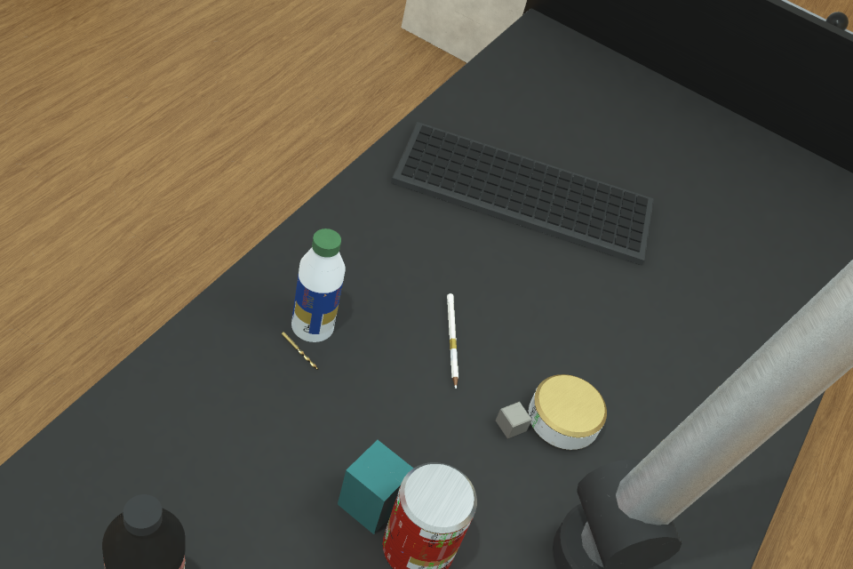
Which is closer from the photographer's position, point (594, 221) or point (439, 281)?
point (439, 281)

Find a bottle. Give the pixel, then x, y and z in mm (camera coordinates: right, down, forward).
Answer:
(319, 288), at (-117, 4, 1075)

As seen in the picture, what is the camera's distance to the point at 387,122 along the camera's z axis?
9.350 feet

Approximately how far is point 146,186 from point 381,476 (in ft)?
5.68

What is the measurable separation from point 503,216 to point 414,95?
5.555 ft

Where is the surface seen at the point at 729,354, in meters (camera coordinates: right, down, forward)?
(0.386, 0.089, 1.259)

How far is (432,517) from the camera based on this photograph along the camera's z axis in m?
0.90

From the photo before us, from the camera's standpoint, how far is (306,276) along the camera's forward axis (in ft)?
3.51

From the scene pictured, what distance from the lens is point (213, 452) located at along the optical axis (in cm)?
102.7

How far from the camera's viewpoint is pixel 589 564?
986mm

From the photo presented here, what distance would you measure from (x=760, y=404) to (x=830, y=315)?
0.332 ft

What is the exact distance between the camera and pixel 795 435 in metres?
1.19

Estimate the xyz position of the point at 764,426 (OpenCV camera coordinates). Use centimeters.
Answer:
(27.9, 11.7, 81.3)

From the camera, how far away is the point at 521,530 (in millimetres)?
1037

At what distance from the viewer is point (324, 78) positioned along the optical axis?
9.600ft

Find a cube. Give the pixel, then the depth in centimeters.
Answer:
[514, 420], 109.5 centimeters

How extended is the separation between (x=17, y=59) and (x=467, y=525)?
231.4 centimetres

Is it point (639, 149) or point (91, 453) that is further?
point (639, 149)
